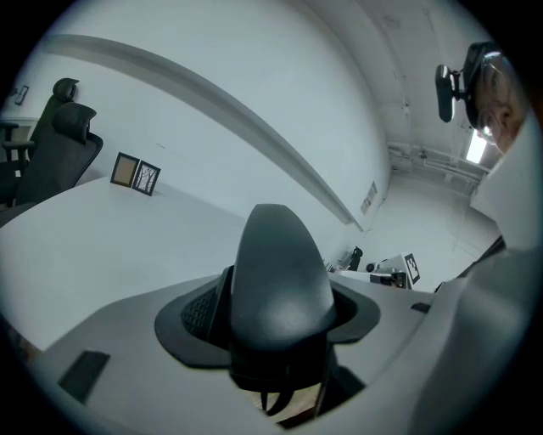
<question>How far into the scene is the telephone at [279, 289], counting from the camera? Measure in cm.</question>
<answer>Close to 7.2 cm.</answer>
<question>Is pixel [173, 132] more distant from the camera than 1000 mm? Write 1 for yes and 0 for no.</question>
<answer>0</answer>
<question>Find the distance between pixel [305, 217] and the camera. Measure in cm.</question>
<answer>The depth is 139.2 cm.</answer>
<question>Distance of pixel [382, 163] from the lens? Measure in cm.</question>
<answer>Somewhere near 160.3 cm.</answer>
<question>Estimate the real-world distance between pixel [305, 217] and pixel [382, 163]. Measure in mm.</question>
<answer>About 1678 mm, straight-line.</answer>
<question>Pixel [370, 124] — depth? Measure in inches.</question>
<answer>45.2 in from the camera.</answer>
